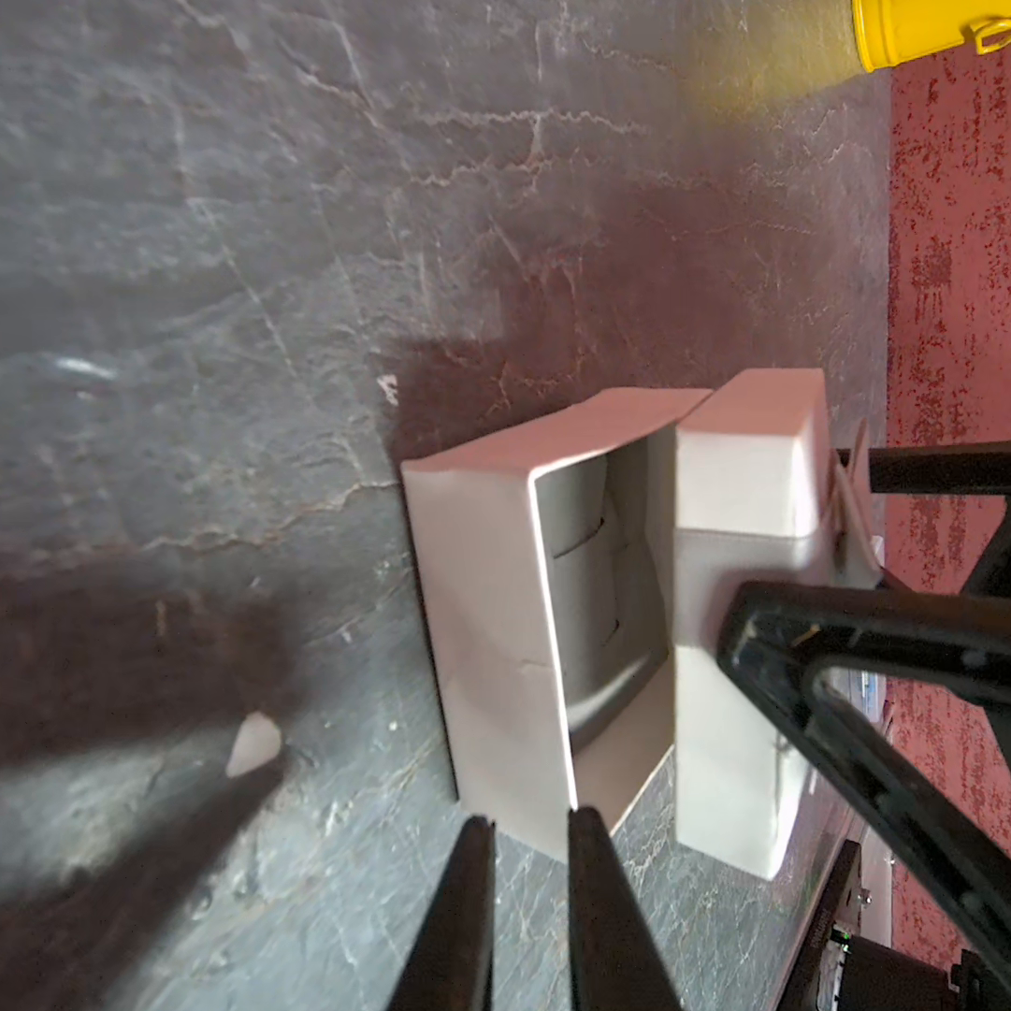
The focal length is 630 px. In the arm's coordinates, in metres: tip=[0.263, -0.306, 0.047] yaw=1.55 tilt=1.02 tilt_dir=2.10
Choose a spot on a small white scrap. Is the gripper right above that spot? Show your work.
Small white scrap: pixel (252, 744)
Spot straight below the gripper: (377, 778)
Gap right in the picture ≈ -0.023 m
Gap up in the picture ≈ 0.014 m
Picture right, in the arm's axes = (cos(yaw), sin(yaw)) = (cos(1.55), sin(1.55)) = (0.021, 1.000)
Picture up, in the arm's axes = (-sin(yaw), cos(yaw)) = (-1.000, 0.021)
Move = gap right × picture right + gap up × picture up = -0.023 × (0.021, 1.000) + 0.014 × (-1.000, 0.021) = (-0.014, -0.023) m
Target = tip + move = (0.263, -0.306) + (-0.014, -0.023) = (0.249, -0.329) m
Distance to move = √((-0.014)² + (-0.023)²) = 0.027 m
Lined up (within 0.02 m)? 0.027 ≥ 0.02, so no
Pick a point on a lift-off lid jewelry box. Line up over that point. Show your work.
Lift-off lid jewelry box: pixel (498, 628)
Spot straight below the gripper: (377, 778)
Gap right in the picture ≈ 0.010 m
Gap up in the picture ≈ 0.026 m
Picture right, in the arm's axes = (cos(yaw), sin(yaw)) = (cos(1.55), sin(1.55)) = (0.021, 1.000)
Picture up, in the arm's axes = (-sin(yaw), cos(yaw)) = (-1.000, 0.021)
Move = gap right × picture right + gap up × picture up = 0.010 × (0.021, 1.000) + 0.026 × (-1.000, 0.021) = (-0.026, 0.011) m
Target = tip + move = (0.263, -0.306) + (-0.026, 0.011) = (0.237, -0.295) m
Distance to move = √((-0.026)² + 0.011²) = 0.028 m
Lined up already (within 0.02 m)? 0.028 ≥ 0.02, so no
